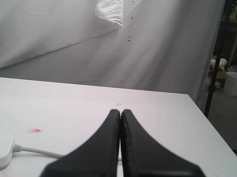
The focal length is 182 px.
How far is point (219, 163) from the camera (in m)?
0.393
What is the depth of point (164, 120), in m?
0.535
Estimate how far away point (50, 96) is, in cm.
60.2
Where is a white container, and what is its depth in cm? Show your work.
Pixel: (231, 83)
Edge pixels: (230, 71), (230, 95)
Apparent size = 95 - 71 = 24 px
True size ~ 32.9 cm
Depth = focal length * true size / apparent size = 182 * 32.9 / 24 = 249.5 cm
